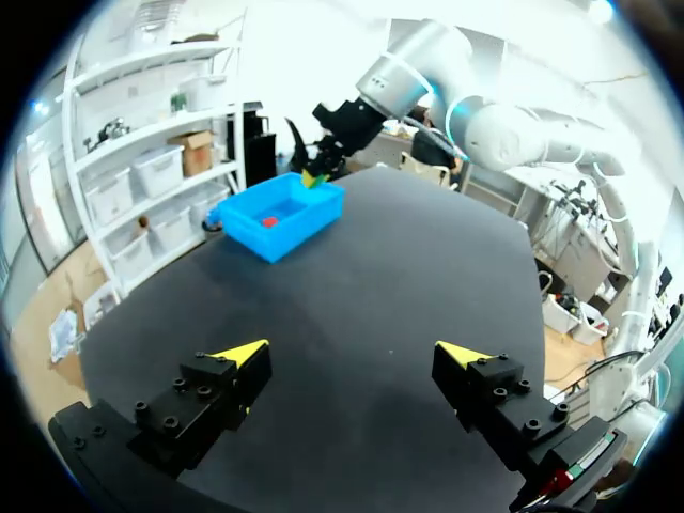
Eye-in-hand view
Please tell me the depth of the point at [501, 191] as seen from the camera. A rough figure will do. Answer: about 235 centimeters
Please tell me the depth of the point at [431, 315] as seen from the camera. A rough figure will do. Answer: about 33 centimeters
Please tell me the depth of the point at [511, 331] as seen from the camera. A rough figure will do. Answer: about 32 centimeters
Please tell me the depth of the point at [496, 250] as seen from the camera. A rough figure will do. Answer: about 52 centimeters
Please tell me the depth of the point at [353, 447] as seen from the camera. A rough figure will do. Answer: about 18 centimeters
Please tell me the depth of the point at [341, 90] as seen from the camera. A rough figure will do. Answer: about 244 centimeters
